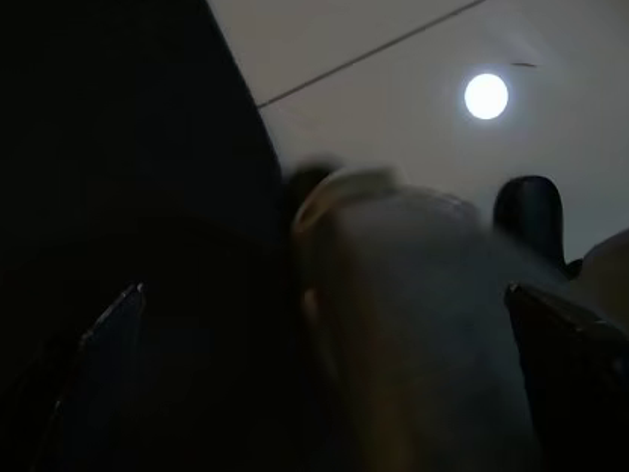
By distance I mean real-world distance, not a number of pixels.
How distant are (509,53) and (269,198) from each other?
0.288 m

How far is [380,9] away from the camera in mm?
630

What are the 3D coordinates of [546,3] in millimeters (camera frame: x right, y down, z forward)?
(236, -237, 627)

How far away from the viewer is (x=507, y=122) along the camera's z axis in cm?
63.4

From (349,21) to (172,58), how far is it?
0.184 meters

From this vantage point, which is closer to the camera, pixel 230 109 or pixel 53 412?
pixel 53 412

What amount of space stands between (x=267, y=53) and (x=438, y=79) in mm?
178

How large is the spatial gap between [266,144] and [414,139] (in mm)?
153

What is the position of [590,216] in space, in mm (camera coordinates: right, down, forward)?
(280, -20, 631)

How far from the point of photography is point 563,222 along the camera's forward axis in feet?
2.050

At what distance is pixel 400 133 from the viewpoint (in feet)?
2.081

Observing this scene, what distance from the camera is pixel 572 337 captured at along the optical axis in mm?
91

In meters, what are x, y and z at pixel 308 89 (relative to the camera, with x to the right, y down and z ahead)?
(-0.006, -0.149, 0.619)

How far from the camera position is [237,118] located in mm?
600

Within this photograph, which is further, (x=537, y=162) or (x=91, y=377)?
(x=537, y=162)

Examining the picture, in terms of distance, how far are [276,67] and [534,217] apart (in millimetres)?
296

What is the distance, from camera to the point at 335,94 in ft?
2.055

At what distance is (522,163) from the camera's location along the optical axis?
643 millimetres

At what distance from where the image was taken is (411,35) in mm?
621
